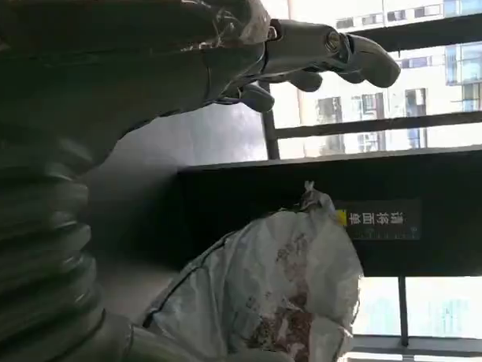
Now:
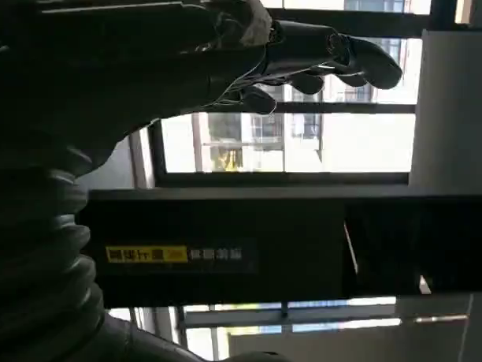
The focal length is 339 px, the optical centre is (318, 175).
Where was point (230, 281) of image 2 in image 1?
[391, 249]
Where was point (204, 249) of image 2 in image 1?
[363, 213]
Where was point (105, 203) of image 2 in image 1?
[271, 169]
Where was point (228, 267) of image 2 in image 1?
[389, 233]
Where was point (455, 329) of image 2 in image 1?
out of view
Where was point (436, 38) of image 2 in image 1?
out of view
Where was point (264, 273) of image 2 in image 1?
[428, 239]
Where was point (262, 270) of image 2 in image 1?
[427, 237]
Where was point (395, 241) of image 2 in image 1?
out of view
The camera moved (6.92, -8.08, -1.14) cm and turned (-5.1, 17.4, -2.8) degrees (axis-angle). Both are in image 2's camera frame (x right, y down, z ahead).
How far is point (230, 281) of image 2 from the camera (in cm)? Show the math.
In image 1: (391, 249)
Lens distortion: small
Without the rotation = (391, 249) rotated by (5.1, -17.4, 2.8) degrees = (284, 218)
Disparity in y = 218 - 281 = -63 px
Pixels from centre = 218 - 175 = 43 px
Depth = (focal length * move down - pixels from centre * move ahead) / disparity = (339 * (-8.08) - 43 * (-1.14)) / (-63) = (-2739.12 - (-49.02)) / (-63) = -2690.1 / (-63) = 42.7 cm
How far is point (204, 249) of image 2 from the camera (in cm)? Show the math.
In image 1: (363, 213)
Lens distortion: small
Without the rotation = (363, 213) rotated by (5.1, -17.4, 2.8) degrees = (258, 182)
Disparity in y = 182 - 249 = -67 px
Pixels from centre = 182 - 175 = 7 px
Depth = (focal length * move down - pixels from centre * move ahead) / disparity = (339 * (-8.08) - 7 * (-1.14)) / (-67) = (-2739.12 - (-7.98)) / (-67) = -2731.14 / (-67) = 40.8 cm
